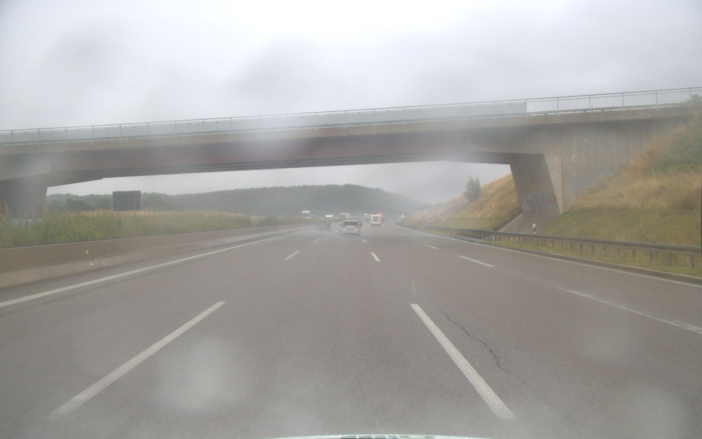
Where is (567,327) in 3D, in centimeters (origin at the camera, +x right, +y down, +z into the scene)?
(305, 154, 855)

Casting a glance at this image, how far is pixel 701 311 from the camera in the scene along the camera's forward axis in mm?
10157

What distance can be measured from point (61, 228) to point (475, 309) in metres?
12.3

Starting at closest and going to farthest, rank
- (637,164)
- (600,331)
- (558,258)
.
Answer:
(600,331) → (558,258) → (637,164)

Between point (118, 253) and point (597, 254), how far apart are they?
63.4 feet

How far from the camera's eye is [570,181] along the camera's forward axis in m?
44.0

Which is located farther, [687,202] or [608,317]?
[687,202]

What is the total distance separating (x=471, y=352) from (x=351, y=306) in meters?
3.77

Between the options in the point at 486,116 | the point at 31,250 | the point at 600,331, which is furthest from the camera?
the point at 486,116

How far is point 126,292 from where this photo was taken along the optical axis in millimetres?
12109

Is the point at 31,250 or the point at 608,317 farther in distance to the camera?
the point at 31,250

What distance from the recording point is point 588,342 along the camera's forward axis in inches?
296

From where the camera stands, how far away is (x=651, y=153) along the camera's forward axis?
39957 millimetres

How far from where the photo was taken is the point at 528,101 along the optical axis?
43.4 metres

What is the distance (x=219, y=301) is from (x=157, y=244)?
42.2 feet

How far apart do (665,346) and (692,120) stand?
4154cm

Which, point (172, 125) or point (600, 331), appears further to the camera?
point (172, 125)

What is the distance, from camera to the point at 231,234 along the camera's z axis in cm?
3651

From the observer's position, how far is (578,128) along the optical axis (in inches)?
1728

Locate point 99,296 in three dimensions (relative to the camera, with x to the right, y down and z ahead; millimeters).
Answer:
(-4980, 1485, 11438)

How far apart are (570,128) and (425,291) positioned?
35215mm

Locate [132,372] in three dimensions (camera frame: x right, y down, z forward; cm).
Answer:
(-223, 148, 586)

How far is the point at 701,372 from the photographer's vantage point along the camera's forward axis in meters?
6.02
